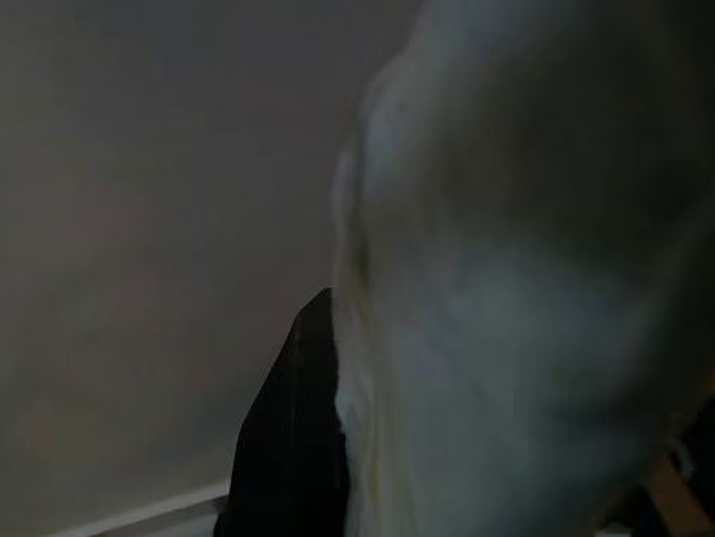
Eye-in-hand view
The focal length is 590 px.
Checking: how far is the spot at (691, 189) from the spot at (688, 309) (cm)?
about 2.3 cm
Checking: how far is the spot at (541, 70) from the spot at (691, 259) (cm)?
about 4.7 cm
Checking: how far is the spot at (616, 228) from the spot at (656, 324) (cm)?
about 1.9 cm
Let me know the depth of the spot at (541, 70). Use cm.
about 11.2 cm
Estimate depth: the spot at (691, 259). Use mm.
about 115 mm
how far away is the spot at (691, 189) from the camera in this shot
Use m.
about 0.116 m
